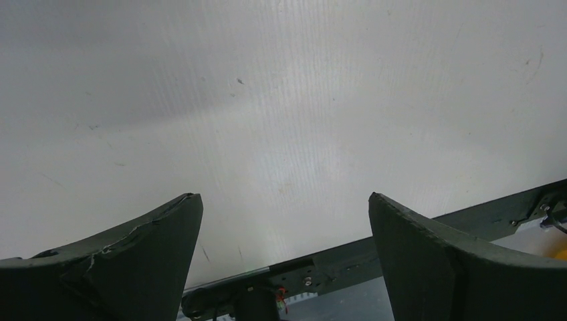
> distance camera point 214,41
Around 21.3 centimetres.
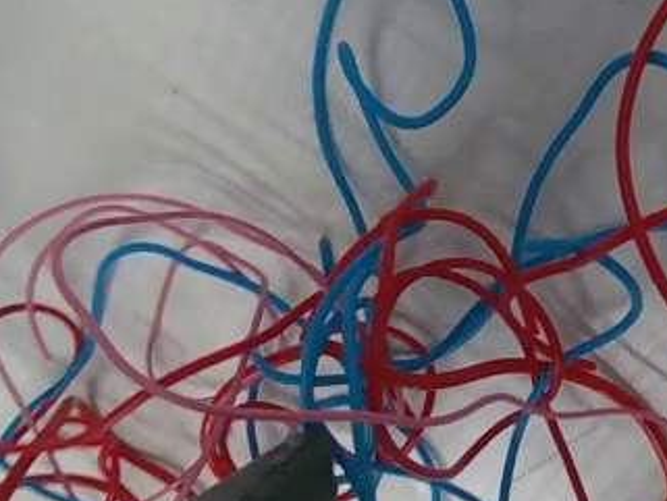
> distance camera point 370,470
Around 18.8 centimetres.
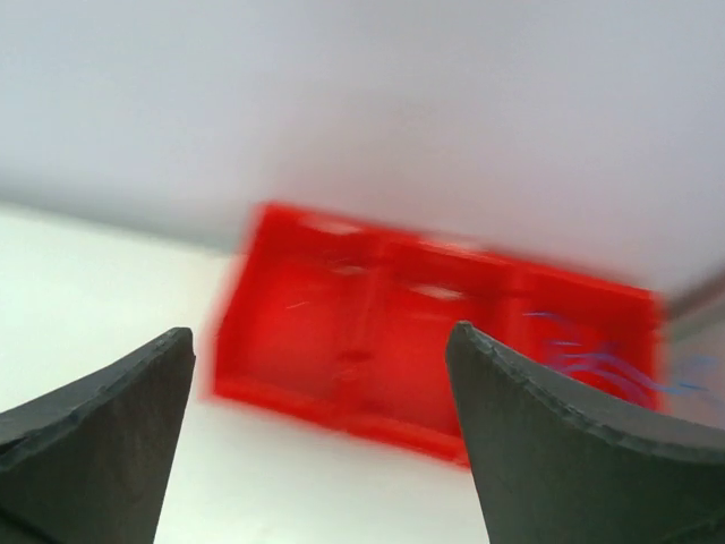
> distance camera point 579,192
Around 36.1 centimetres.
